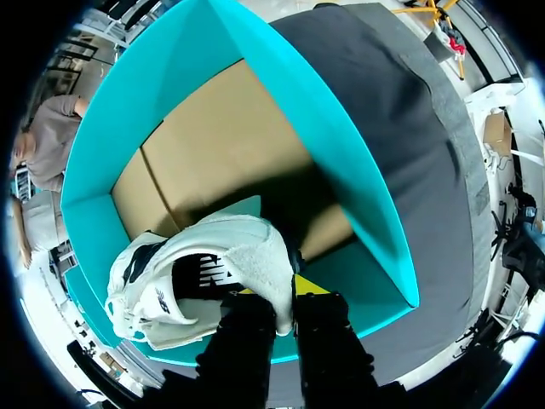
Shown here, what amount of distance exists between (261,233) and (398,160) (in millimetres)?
197

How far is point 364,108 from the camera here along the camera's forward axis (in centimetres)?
18.2

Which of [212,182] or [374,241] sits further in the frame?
[212,182]

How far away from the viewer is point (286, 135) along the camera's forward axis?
0.194 meters

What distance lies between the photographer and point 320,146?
0.415ft

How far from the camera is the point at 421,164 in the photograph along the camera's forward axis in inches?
7.43

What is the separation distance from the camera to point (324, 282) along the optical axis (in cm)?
16.6

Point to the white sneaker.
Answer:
[205,276]

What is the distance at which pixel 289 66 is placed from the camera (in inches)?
2.59

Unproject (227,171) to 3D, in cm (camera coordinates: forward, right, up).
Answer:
(20.7, -7.1, 4.6)

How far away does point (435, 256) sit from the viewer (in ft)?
0.707

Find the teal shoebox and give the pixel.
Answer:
[328, 137]

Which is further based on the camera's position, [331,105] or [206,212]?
[206,212]

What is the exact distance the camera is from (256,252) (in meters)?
0.092

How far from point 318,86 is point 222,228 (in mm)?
92

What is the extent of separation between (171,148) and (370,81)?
28.7 centimetres

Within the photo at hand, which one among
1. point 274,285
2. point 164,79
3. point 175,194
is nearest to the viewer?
point 274,285

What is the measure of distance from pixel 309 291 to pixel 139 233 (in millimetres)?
317

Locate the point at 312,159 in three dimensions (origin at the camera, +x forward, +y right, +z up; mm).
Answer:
(198, 31, 57)
